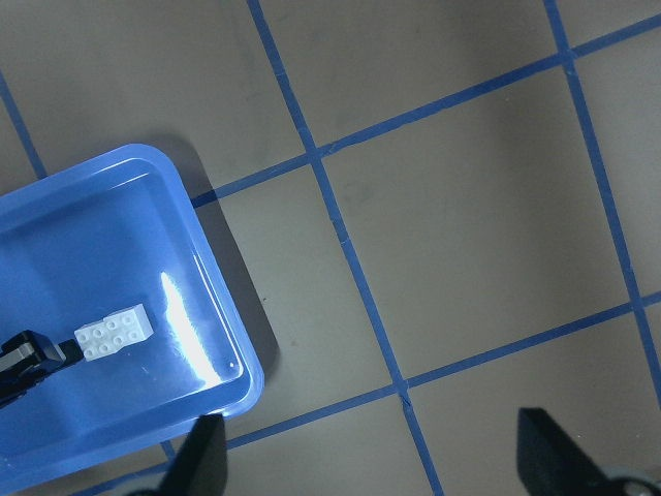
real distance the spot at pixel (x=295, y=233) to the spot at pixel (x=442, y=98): 7.1 inches.
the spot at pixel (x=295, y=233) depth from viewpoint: 17.8 inches.
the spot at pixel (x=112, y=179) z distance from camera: 17.3 inches.
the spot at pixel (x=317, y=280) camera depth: 18.1 inches.
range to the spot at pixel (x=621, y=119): 16.8 inches.
